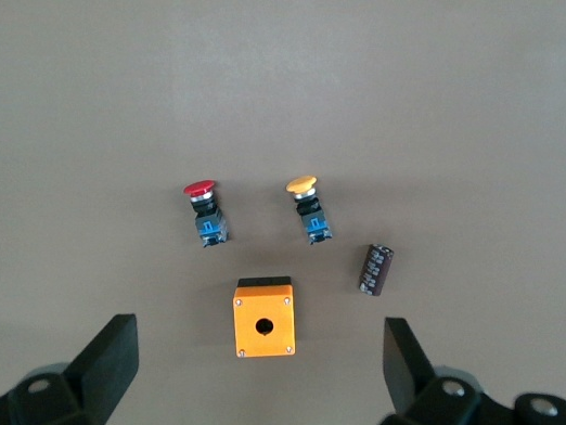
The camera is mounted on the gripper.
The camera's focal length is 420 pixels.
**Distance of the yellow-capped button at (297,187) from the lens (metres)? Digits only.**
0.515

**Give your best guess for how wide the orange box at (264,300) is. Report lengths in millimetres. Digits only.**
71

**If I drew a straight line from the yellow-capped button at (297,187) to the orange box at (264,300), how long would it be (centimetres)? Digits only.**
14.3

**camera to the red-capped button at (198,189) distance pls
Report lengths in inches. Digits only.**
20.2

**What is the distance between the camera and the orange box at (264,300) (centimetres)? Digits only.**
50.6

